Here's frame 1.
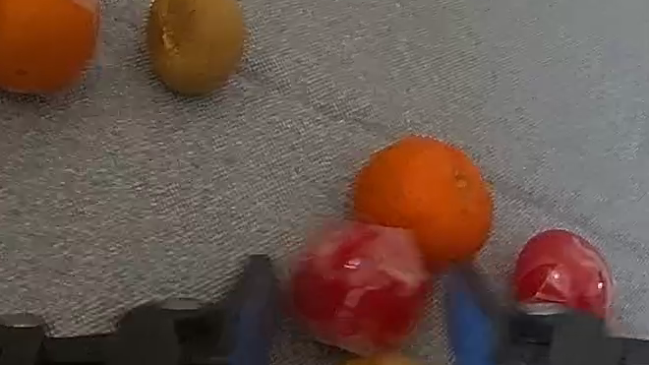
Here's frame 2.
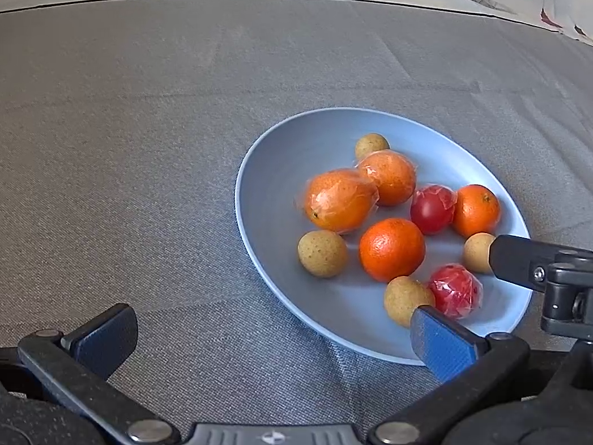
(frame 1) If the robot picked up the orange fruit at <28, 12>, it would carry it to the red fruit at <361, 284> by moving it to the right in the frame.
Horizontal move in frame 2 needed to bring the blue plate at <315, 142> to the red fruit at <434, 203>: right.
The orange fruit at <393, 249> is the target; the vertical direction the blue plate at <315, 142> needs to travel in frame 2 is down.
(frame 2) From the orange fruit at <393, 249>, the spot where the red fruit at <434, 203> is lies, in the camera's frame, 3.7 cm to the right, 2.5 cm up and 3.4 cm forward.
